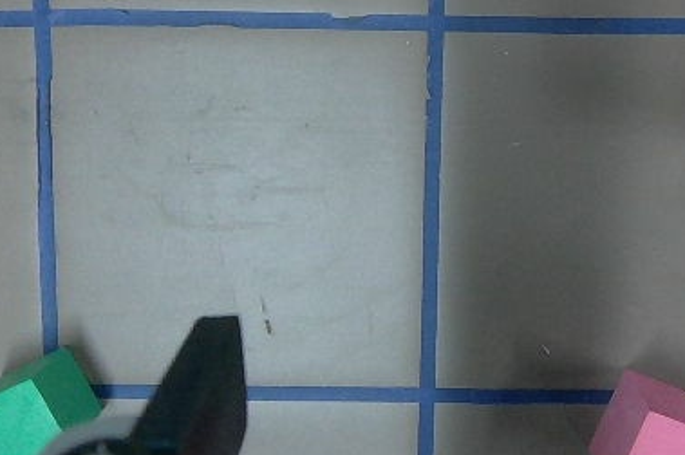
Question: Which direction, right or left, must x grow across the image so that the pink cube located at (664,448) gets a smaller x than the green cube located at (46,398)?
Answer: Left

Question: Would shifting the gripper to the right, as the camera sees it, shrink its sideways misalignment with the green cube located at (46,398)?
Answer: No

